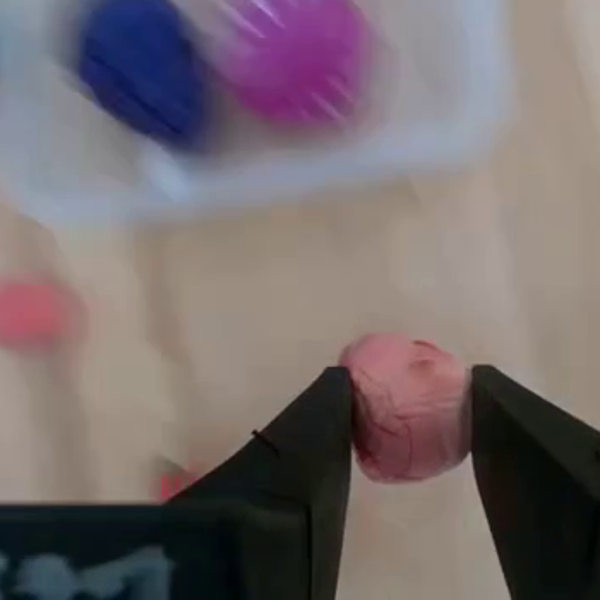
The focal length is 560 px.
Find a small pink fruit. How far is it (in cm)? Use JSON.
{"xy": [407, 407], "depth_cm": 9.7}
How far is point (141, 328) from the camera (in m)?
0.232
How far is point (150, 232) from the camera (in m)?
0.233
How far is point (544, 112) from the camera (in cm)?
21.9
